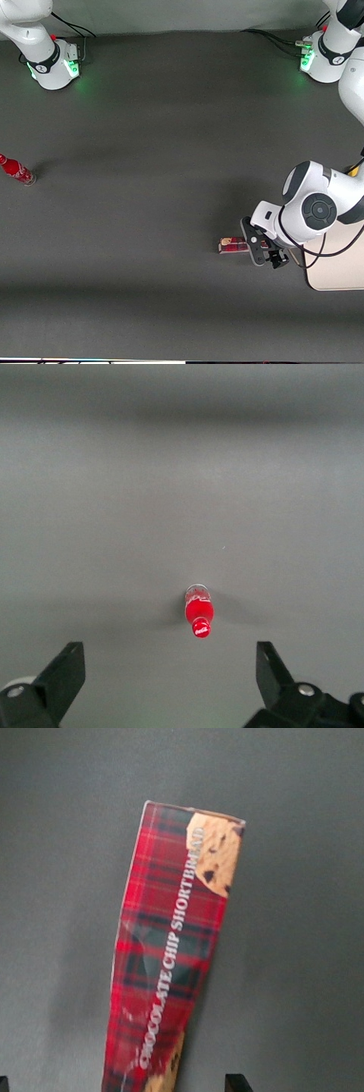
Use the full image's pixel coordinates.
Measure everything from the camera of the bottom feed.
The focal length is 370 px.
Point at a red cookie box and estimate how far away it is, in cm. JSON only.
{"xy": [166, 1001], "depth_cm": 13.2}
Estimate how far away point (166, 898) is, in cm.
12.7
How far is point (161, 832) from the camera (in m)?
0.125
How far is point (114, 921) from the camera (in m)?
0.196
